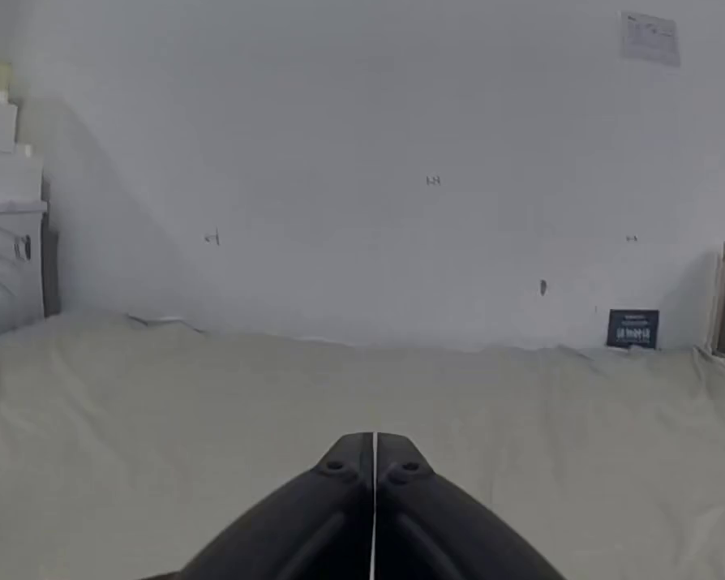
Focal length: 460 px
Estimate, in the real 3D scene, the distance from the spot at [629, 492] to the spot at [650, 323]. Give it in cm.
Approximately 90.3 centimeters.
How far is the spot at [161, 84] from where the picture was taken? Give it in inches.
Approximately 50.0 inches.
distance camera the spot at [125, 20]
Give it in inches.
Approximately 48.9 inches.
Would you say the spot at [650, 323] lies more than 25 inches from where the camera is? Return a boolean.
True
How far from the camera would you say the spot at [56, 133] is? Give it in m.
Approximately 1.341 meters.
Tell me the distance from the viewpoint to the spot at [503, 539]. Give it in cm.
Approximately 6.6 centimeters.
